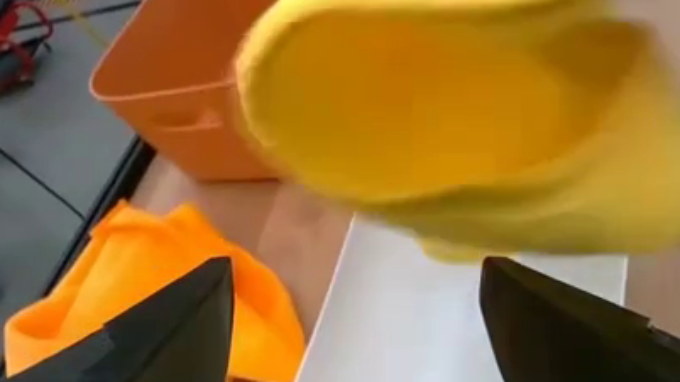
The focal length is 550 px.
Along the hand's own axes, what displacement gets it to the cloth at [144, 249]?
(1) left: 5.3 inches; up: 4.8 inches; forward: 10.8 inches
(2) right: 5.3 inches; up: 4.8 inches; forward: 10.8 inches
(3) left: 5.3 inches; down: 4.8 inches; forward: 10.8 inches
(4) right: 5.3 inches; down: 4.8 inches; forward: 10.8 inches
3

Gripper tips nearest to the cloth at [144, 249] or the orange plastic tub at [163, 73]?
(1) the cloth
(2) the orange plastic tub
1

